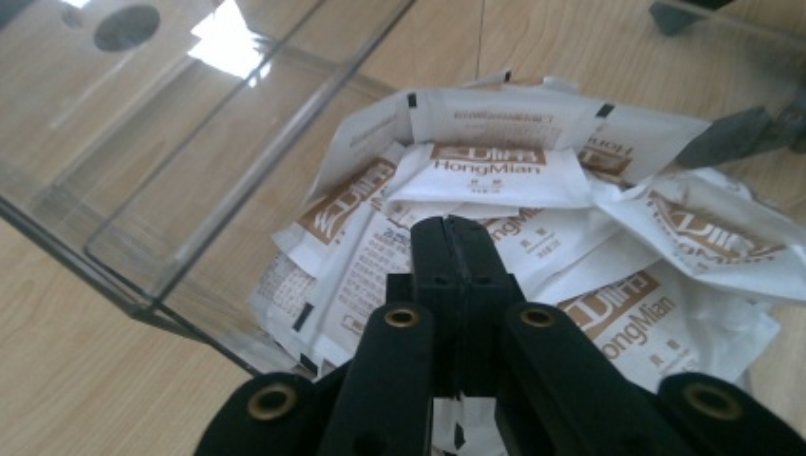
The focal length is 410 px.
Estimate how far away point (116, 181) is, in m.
0.23
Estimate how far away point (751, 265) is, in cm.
10.8
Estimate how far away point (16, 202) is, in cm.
23.1
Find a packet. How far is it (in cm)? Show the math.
Location: (516, 177)
Opposite edges: (397, 171), (587, 180)
Span in pixels = sqrt((587 - 397)^2 + (180 - 171)^2) = 190 px
True span: about 6.7 cm
Depth = focal length * true span / span in pixels = 410 * 6.7 / 190 = 14.5 cm
